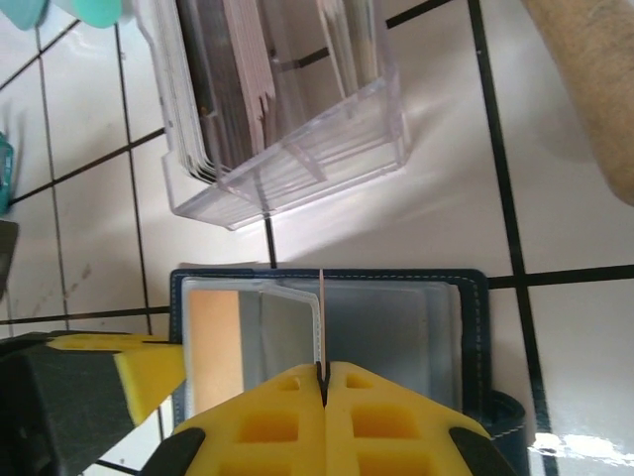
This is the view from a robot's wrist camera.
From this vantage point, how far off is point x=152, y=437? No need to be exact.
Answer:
233 mm
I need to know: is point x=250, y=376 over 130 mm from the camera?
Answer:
yes
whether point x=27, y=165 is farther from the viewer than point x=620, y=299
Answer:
yes
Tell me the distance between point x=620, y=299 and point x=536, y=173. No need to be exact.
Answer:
44 mm
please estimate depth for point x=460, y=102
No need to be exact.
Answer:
134 mm
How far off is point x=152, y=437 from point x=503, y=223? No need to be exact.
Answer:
228 mm
